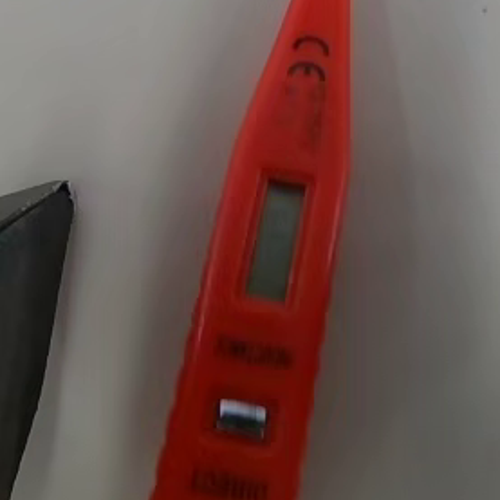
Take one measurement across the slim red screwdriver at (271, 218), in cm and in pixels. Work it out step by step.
Physical size ~ 1.6 cm
Edges: (218, 209), (337, 229)
Apparent size = sqrt((337 - 218)**2 + (229 - 209)**2) = 121 px
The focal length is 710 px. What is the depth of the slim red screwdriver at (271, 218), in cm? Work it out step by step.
Distance from the camera = focal length * physical size / apparent size = 710 * 1.6 / 121 = 9.4 cm
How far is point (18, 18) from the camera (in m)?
0.115
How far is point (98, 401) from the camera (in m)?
0.096
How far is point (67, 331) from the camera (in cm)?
9.9
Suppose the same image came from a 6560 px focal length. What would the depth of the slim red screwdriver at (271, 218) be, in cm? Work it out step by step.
Distance from the camera = focal length * physical size / apparent size = 6560 * 1.6 / 121 = 86.7 cm
